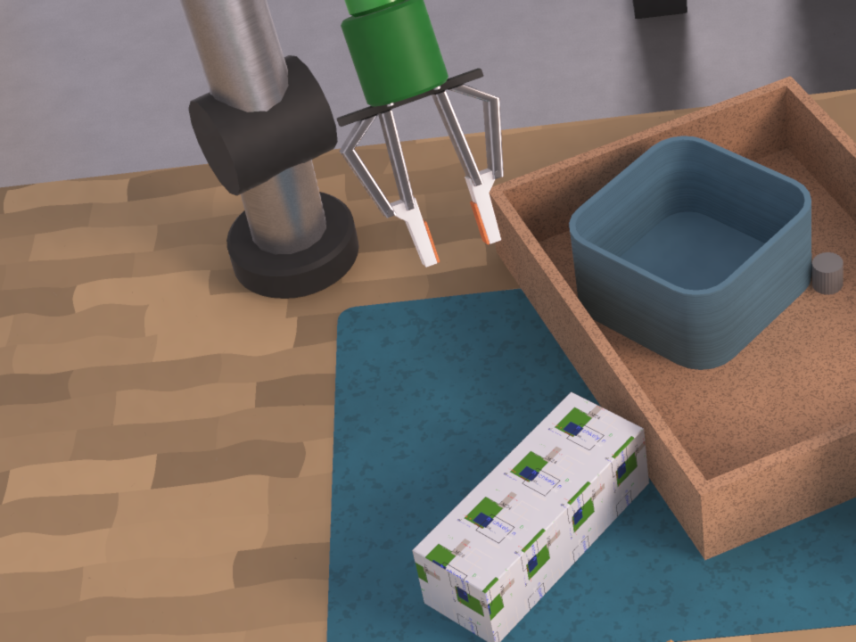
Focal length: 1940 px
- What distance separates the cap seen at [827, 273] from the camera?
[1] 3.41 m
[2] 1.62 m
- 2
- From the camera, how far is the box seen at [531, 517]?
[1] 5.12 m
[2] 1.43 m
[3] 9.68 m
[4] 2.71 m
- 2
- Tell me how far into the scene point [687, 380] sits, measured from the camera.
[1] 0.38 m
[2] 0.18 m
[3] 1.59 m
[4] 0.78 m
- 3
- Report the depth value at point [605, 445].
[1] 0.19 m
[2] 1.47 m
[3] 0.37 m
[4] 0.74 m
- 2
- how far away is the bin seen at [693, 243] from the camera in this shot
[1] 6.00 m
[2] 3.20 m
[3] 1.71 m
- 3
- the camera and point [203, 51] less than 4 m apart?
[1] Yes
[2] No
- 1
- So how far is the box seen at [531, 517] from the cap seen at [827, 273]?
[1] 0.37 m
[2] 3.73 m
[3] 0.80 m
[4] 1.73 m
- 1
